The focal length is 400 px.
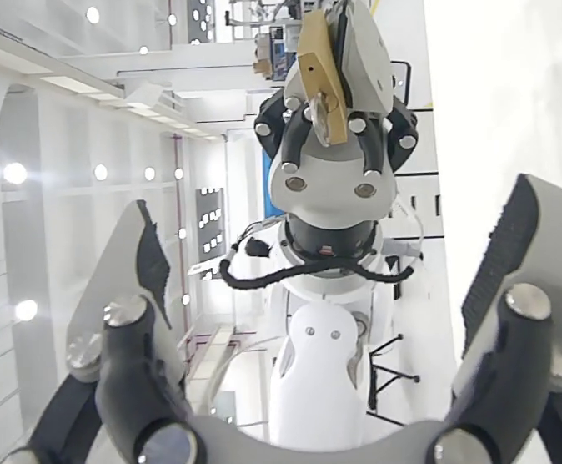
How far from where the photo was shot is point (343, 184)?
0.223m

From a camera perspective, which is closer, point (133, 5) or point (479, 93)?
point (479, 93)

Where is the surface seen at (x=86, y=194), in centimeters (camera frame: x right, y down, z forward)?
(-218.5, -44.9, 456.4)

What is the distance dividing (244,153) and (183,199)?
3.861 feet

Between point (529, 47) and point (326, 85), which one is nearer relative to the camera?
point (326, 85)

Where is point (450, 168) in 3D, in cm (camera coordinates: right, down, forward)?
(23.1, -8.8, 51.5)

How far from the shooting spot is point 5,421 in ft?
11.467

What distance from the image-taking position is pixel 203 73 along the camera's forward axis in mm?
4723

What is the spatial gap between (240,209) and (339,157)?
591.5 cm

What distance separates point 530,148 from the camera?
0.328 meters

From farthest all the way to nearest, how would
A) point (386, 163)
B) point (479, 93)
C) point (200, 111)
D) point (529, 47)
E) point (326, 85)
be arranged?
point (200, 111), point (479, 93), point (529, 47), point (386, 163), point (326, 85)

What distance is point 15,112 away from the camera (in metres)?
3.659

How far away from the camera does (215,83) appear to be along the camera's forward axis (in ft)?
15.712

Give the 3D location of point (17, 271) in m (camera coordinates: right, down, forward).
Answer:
(-2.406, 0.349, 3.754)

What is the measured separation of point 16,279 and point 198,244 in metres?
2.777

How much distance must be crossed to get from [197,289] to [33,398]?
2.689 metres

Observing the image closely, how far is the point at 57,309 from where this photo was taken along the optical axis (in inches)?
165.88

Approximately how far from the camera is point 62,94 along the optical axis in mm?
4071

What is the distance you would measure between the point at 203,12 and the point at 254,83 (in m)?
1.976

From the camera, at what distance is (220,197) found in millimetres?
6134

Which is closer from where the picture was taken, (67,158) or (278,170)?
(278,170)

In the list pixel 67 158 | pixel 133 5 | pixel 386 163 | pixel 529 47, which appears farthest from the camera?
pixel 133 5
